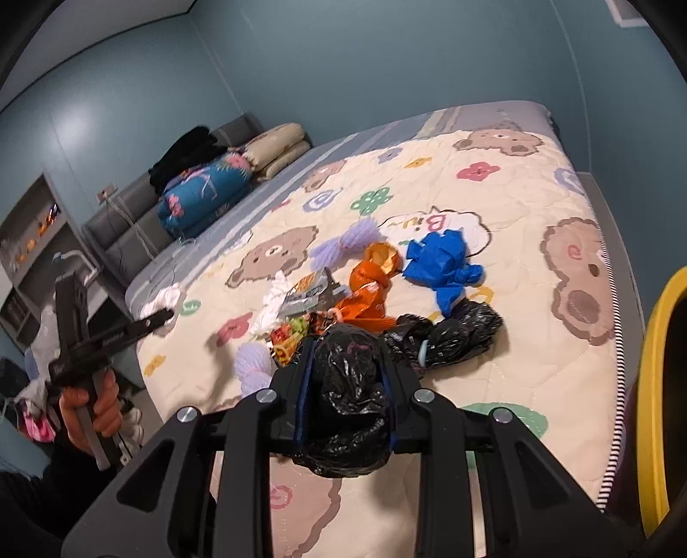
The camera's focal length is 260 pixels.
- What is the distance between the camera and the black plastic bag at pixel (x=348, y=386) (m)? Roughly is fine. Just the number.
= 0.09
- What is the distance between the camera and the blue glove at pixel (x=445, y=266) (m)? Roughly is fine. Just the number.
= 0.27
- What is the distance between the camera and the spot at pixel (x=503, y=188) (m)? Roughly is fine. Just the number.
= 0.35
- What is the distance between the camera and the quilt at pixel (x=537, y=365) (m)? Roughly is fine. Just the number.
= 0.16
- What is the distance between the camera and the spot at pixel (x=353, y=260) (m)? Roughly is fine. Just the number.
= 0.40
